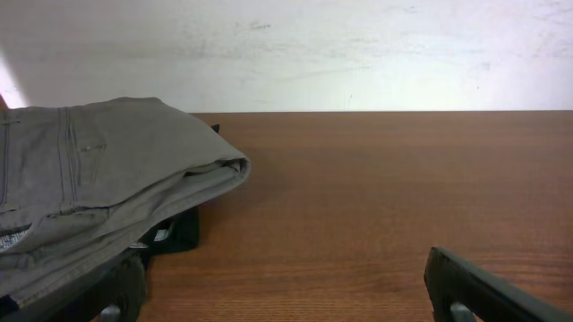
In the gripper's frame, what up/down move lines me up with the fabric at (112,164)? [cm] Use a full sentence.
The up/down offset of the fabric at (112,164) from the tool axis, in the gripper frame, is 6.5 cm down.

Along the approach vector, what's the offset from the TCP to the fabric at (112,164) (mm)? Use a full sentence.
Moving straight along its axis, the tool tip reaches the level of the fabric at (112,164) after 202 mm.

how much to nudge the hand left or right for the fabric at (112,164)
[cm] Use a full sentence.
Taken left-right from the claw, the fabric at (112,164) is located 18.5 cm left.

